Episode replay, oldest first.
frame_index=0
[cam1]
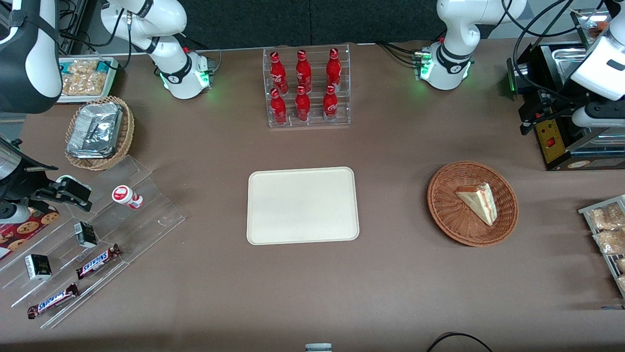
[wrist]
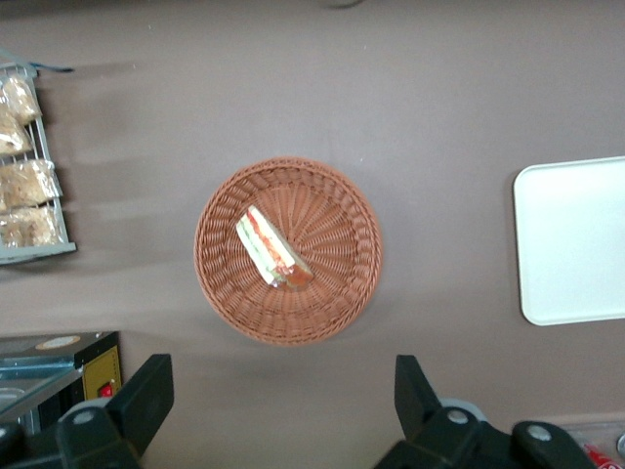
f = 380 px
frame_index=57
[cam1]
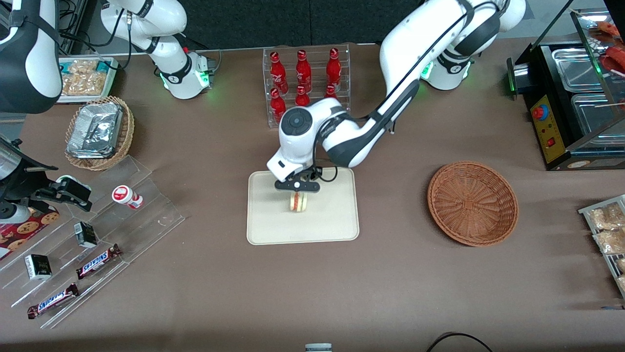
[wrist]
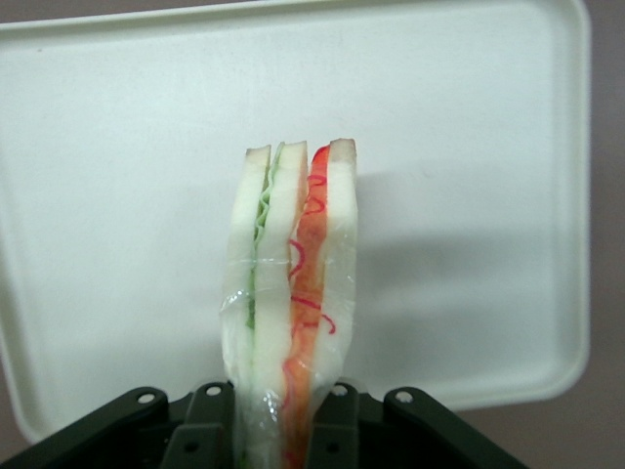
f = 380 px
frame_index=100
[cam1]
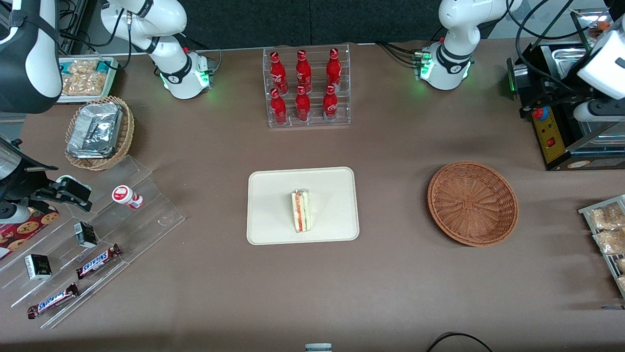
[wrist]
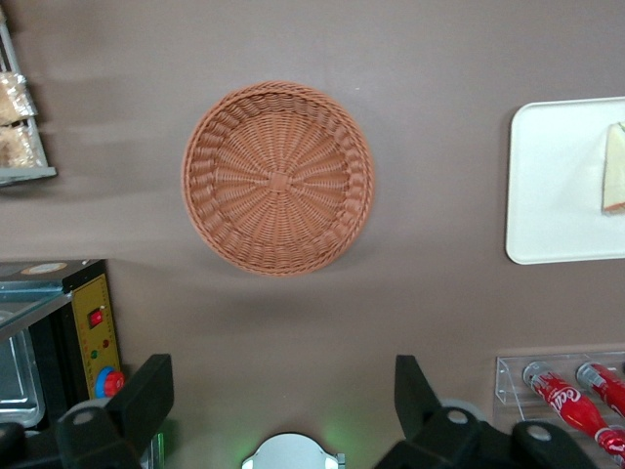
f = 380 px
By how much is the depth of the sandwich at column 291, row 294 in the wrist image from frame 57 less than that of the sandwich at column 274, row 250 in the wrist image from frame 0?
41.3 cm
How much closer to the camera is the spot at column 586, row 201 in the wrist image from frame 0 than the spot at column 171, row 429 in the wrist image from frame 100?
11.0 cm
